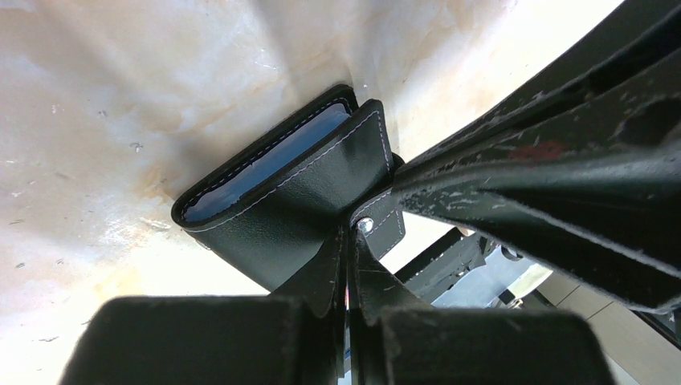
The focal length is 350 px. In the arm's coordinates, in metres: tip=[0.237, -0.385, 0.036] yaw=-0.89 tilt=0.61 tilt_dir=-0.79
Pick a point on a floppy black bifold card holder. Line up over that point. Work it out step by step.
Floppy black bifold card holder: at (261, 210)
Spot straight below the gripper: (320, 207)
Gap right in the image: about -0.031 m
Gap up in the image: about 0.033 m
Image right, in the arm's axes = (cos(yaw), sin(yaw)) = (cos(-0.89), sin(-0.89)) = (0.629, -0.777)
Image up, in the arm's axes = (-sin(yaw), cos(yaw)) = (0.777, 0.629)
Move = gap right * image right + gap up * image up = -0.031 * (0.629, -0.777) + 0.033 * (0.777, 0.629) = (0.006, 0.045) m
New position = tip + move = (0.237, -0.385) + (0.006, 0.045) = (0.243, -0.340) m
Distance to move = sqrt(0.006^2 + 0.045^2) = 0.045 m
Lined up before the move (within 0.02 m)? 0.045 >= 0.02, so no
